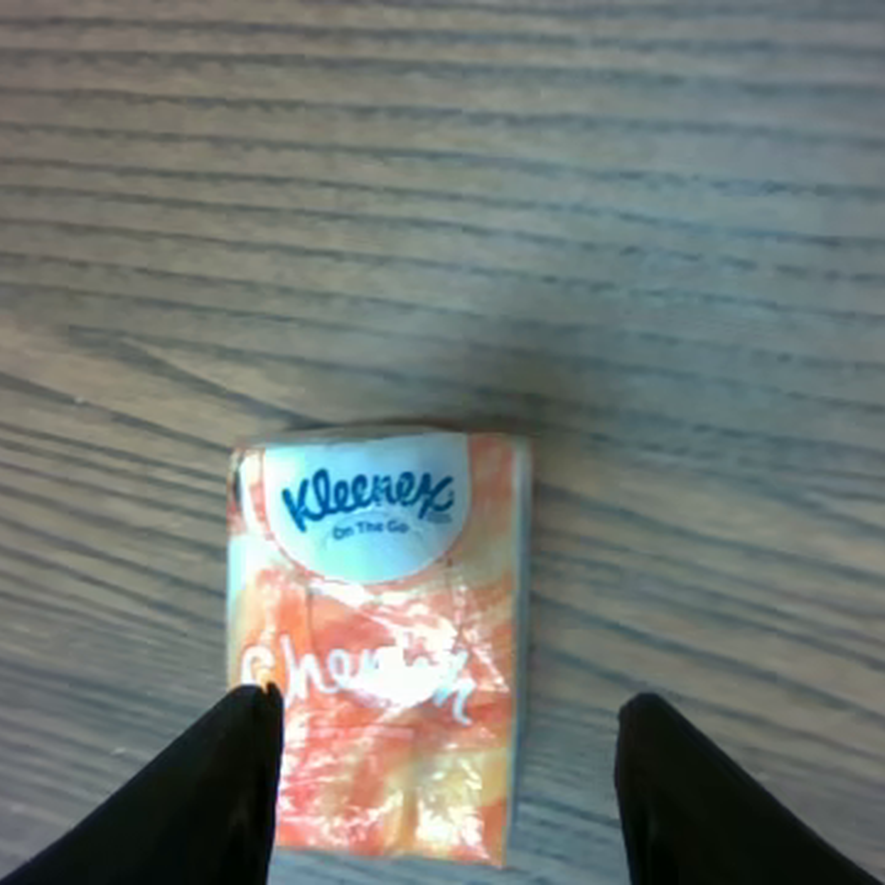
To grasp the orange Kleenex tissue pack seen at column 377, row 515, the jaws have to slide left.
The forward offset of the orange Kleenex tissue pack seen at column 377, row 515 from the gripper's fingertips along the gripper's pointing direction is 4.4 cm.
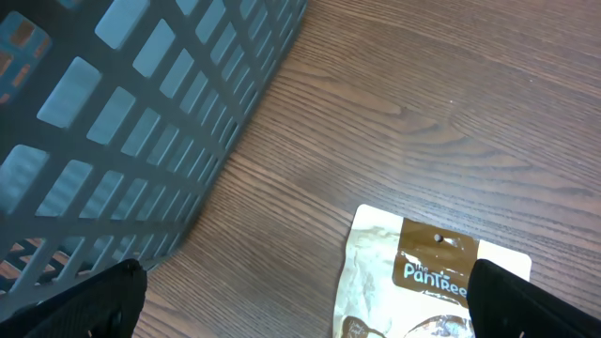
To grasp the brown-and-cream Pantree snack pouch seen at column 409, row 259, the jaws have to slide right.
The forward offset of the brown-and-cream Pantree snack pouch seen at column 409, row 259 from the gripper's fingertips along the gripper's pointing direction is 13.3 cm.
